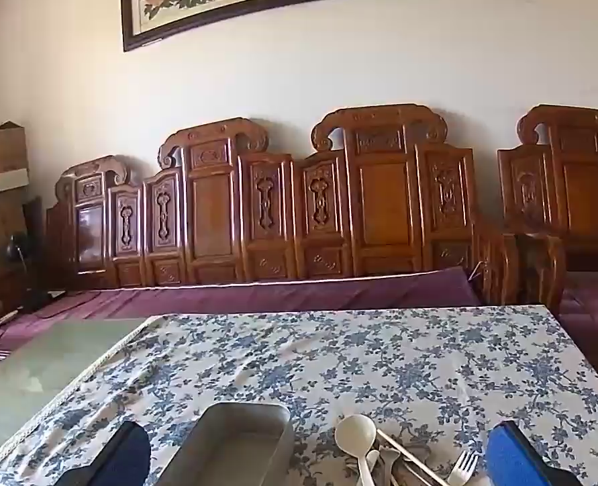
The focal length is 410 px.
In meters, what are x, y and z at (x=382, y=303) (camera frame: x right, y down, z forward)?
(0.259, 0.184, 1.261)

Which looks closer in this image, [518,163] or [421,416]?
[421,416]

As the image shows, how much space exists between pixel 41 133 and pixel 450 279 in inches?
88.23

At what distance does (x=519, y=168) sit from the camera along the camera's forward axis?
4.635 ft

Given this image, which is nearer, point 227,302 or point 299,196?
point 227,302

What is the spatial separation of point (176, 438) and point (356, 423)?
10.38 inches

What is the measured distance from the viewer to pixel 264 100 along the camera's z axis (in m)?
1.676

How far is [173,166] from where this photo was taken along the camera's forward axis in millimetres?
1788

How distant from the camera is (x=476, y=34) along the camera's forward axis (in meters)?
1.406

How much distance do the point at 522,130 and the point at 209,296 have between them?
54.06 inches

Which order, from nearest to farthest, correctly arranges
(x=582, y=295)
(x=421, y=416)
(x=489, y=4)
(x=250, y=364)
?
(x=421, y=416) → (x=250, y=364) → (x=582, y=295) → (x=489, y=4)

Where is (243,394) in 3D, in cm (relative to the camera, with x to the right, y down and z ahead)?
(-9.2, 24.5, 64.1)

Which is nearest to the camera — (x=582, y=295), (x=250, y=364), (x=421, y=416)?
(x=421, y=416)

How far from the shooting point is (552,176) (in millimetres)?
1367

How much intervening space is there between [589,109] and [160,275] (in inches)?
77.84

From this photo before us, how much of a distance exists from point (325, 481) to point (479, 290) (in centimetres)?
101.9

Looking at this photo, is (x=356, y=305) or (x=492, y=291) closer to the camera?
(x=492, y=291)

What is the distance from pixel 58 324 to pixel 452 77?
5.408 ft

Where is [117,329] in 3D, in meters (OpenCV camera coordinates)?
(-0.482, 0.213, 1.005)

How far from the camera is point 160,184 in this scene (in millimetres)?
1814

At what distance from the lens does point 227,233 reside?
171.6cm

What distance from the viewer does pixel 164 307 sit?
1489 millimetres

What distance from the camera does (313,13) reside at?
5.087 feet
